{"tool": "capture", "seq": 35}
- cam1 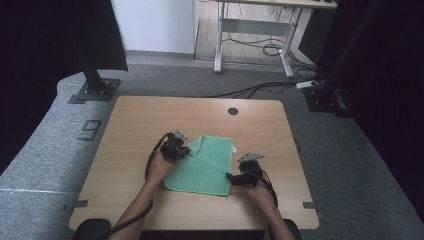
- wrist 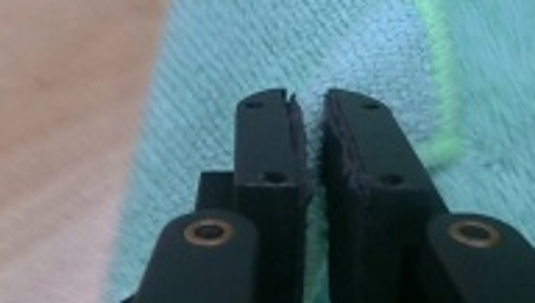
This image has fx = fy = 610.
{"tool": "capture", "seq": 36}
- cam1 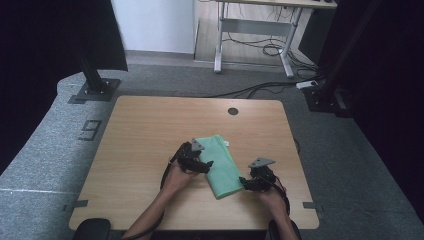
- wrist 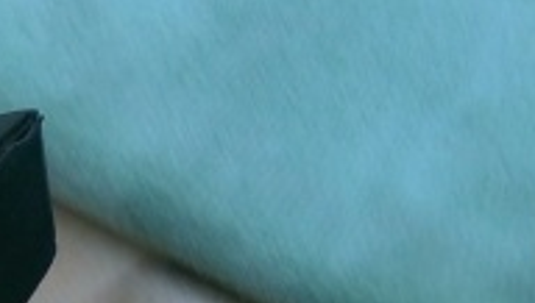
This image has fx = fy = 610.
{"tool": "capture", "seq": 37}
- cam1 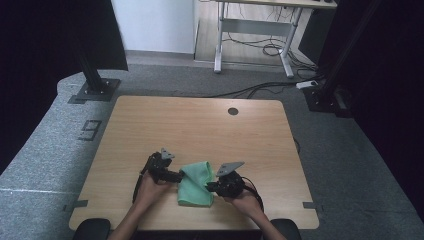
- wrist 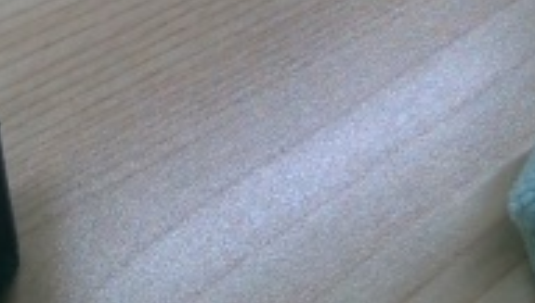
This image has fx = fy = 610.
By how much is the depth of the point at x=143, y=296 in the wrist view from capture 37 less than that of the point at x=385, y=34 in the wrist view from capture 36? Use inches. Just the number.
2.6
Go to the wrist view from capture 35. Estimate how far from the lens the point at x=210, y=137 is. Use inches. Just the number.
4.7
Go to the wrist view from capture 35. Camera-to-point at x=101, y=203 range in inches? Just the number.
5.0
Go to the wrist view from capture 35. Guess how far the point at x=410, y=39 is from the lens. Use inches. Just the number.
5.1
